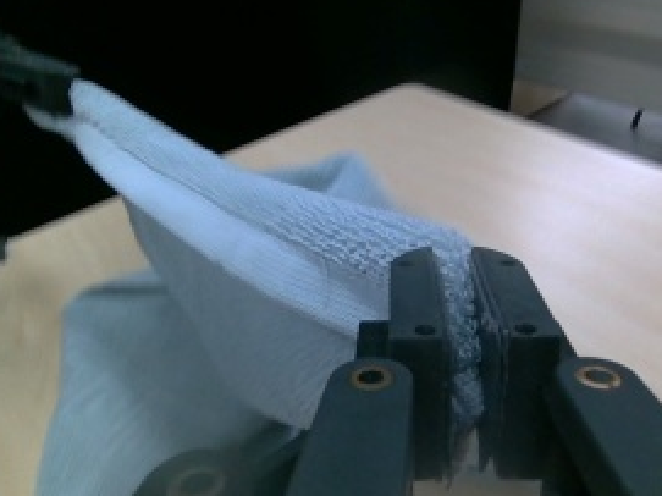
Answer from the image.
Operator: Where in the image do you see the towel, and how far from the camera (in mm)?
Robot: 257,262, 139 millimetres
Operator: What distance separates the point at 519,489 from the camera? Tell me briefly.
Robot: Around 257 millimetres.
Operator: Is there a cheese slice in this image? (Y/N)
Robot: N
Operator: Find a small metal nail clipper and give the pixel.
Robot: I can't spot any small metal nail clipper.
